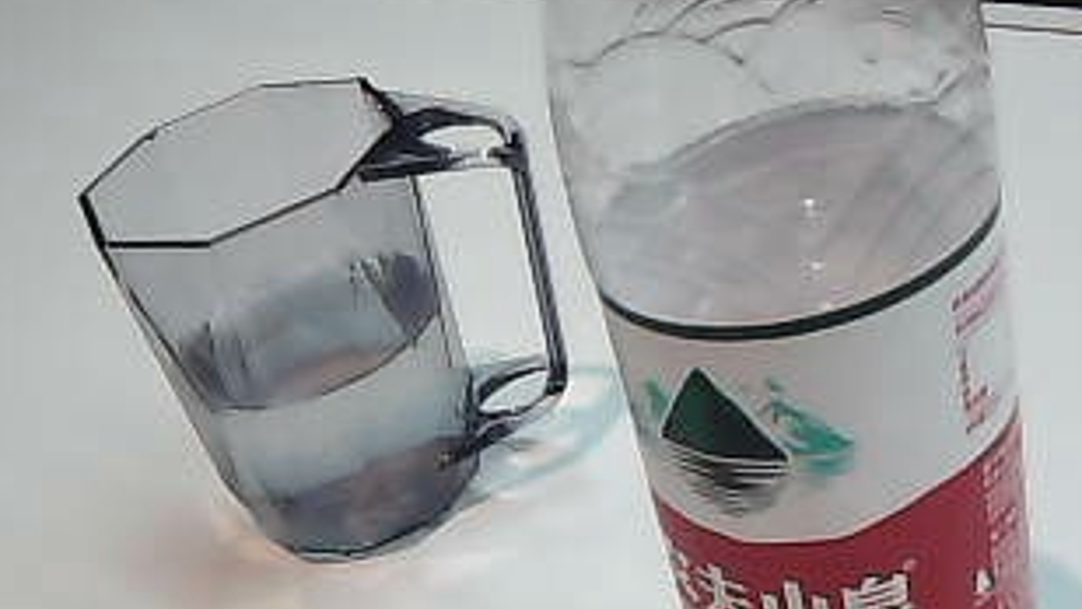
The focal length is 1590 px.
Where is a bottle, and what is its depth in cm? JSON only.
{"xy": [765, 54], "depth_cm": 20.5}
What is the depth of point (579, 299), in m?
0.497
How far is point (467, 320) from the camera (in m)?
0.507
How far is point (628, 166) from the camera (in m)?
0.219
